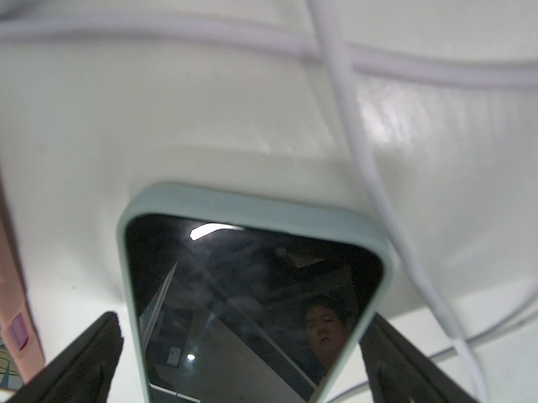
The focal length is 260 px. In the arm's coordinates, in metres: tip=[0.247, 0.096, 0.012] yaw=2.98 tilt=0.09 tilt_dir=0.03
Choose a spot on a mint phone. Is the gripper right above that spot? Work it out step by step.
Mint phone: pixel (247, 289)
Going straight down, the gripper lands at: (241, 325)
Offset right in the image ≈ 0.002 m
Offset up in the image ≈ 0.027 m
Image right, in the arm's axes = (cos(yaw), sin(yaw)) = (cos(2.98), sin(2.98)) = (-0.987, 0.161)
Image up, in the arm's axes = (-sin(yaw), cos(yaw)) = (-0.161, -0.987)
Move = offset right × image right + offset up × image up = 0.002 × (-0.987, 0.161) + 0.027 × (-0.161, -0.987) = (-0.006, -0.026) m
Goal = tip + move = (0.247, 0.096) + (-0.006, -0.026) = (0.241, 0.070) m
Distance to move = √((-0.006)² + (-0.026)²) = 0.027 m
Lined up (within 0.02 m)? 0.027 ≥ 0.02, so no
